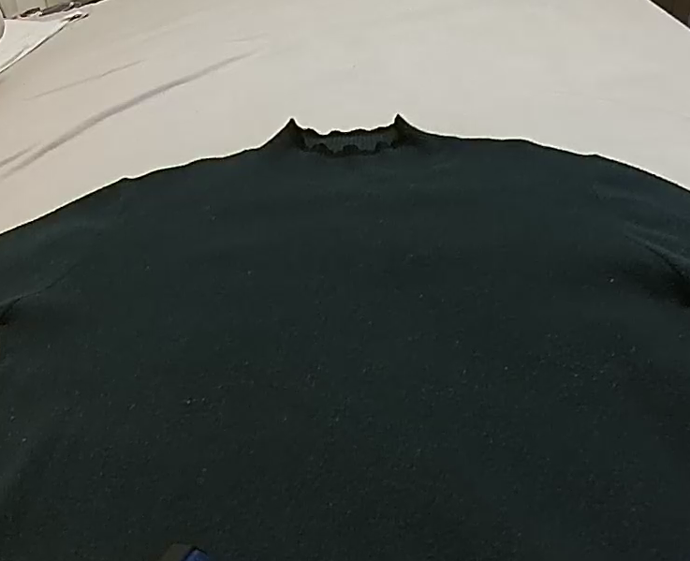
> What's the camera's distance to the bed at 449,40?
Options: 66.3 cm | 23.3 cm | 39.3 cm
66.3 cm
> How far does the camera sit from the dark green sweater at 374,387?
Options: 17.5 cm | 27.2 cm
27.2 cm
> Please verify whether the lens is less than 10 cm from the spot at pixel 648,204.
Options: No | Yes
No
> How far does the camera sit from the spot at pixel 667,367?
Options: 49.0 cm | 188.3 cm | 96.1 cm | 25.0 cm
25.0 cm
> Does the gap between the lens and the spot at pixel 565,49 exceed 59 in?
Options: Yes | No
No
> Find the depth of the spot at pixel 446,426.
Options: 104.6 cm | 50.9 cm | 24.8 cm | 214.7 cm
24.8 cm
